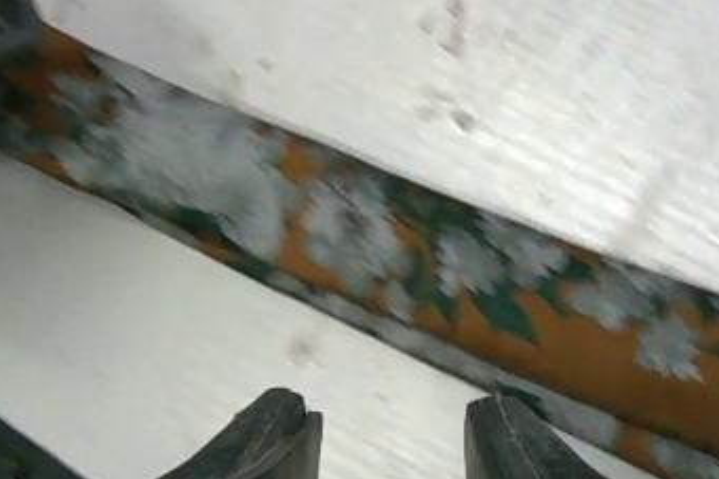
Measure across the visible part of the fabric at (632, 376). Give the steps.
True size ≈ 3.9 cm
Opposite edges: (605, 448), (670, 278)
Size in pixels = √((670 − 605)² + (448 − 278)²) = 182 px
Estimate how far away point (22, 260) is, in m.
0.255
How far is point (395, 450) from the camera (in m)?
0.218
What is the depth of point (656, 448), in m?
0.195
